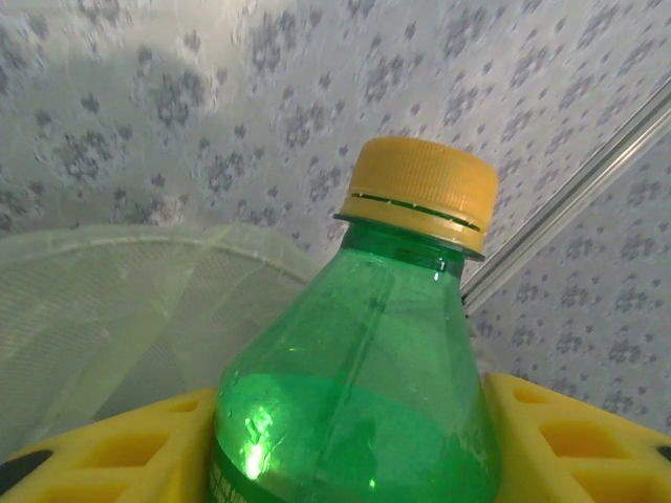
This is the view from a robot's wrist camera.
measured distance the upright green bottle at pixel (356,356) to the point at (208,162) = 34.7 cm.
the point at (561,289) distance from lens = 74.8 cm.
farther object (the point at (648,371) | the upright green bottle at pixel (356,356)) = The point at (648,371).
